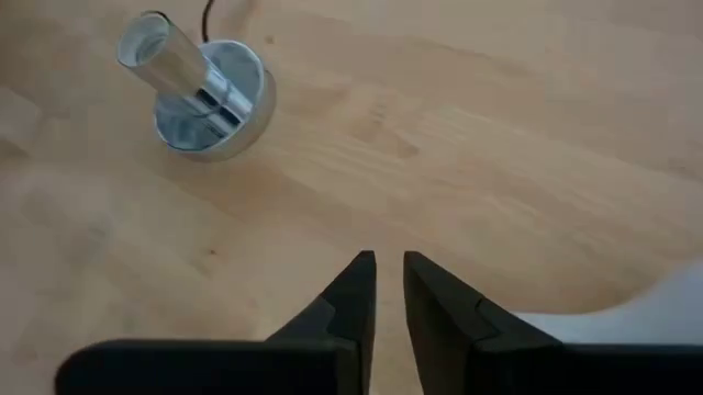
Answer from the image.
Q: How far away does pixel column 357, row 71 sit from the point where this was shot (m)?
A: Around 0.256 meters
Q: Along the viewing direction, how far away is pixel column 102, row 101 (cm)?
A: Around 32.6 centimeters
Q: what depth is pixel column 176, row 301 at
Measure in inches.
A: Around 9.6 inches
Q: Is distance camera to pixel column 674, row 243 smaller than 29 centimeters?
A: Yes
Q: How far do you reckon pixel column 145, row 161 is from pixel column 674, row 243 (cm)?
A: Around 35.1 centimeters
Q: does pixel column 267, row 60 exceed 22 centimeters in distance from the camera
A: Yes
